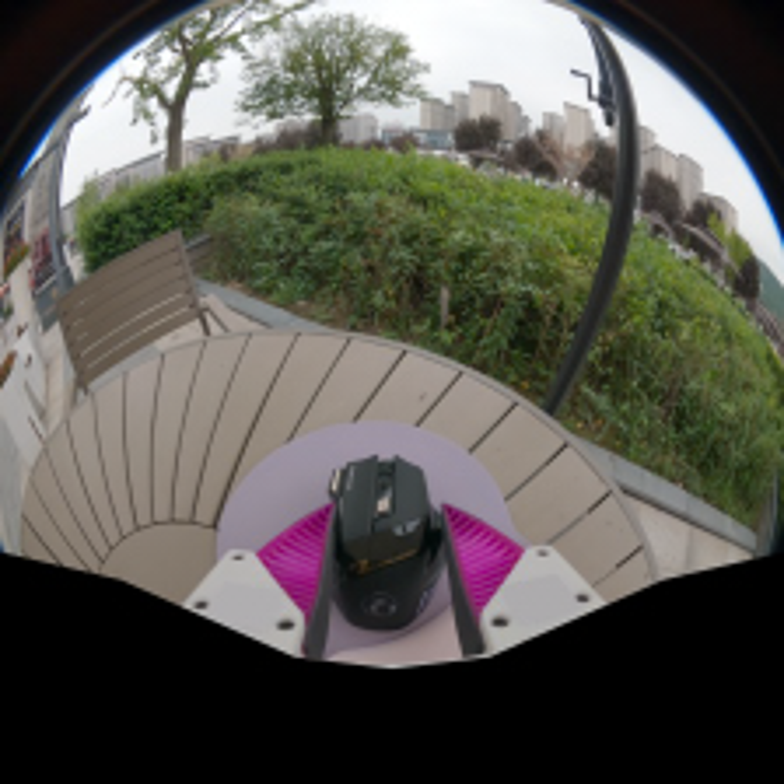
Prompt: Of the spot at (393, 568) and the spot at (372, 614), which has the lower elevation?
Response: The spot at (372, 614)

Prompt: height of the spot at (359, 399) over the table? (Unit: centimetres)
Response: 0.0 cm

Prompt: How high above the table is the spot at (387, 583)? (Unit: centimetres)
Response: 7.2 cm

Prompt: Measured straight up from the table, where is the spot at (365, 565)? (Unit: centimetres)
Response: 8.5 cm

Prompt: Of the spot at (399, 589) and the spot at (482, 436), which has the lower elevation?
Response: The spot at (482, 436)

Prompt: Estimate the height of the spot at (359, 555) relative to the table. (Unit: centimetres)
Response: 9.0 cm

